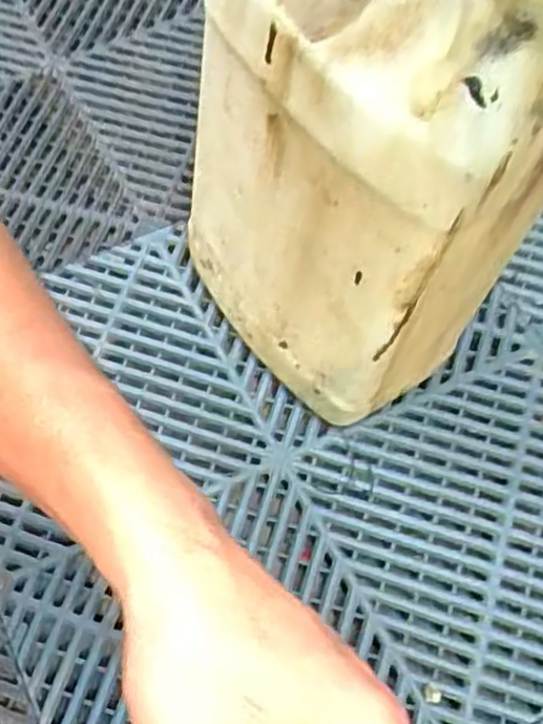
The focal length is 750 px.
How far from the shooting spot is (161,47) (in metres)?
0.674

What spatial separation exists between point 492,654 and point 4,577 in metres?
0.287

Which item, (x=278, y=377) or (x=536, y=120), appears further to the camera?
(x=278, y=377)

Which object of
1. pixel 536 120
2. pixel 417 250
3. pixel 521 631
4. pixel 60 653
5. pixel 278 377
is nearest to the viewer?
pixel 536 120

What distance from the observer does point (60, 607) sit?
418 mm

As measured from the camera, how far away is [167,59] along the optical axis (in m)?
0.664

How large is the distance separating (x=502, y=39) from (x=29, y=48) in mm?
506

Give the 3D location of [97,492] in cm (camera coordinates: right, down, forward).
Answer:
(-5.4, 4.0, 22.4)

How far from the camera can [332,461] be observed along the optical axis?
1.611 feet

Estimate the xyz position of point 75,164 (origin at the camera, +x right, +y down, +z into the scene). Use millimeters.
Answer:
(-157, -153, 601)

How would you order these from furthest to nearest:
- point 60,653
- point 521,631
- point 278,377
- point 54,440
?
point 278,377 → point 521,631 → point 60,653 → point 54,440

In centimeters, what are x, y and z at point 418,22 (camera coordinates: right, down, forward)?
(5.1, -12.2, 31.2)

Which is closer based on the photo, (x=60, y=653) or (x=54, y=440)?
(x=54, y=440)

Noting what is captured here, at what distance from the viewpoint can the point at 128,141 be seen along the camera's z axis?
62.4 centimetres

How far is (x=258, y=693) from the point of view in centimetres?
20.1

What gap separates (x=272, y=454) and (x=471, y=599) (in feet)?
0.480

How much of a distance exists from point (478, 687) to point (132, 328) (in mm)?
311

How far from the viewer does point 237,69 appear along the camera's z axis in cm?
39.1

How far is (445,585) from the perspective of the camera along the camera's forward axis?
45.5cm

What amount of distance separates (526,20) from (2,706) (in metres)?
0.398

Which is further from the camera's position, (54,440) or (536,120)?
(536,120)

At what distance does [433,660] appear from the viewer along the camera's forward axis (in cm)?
43.0

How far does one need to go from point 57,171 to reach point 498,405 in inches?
14.71
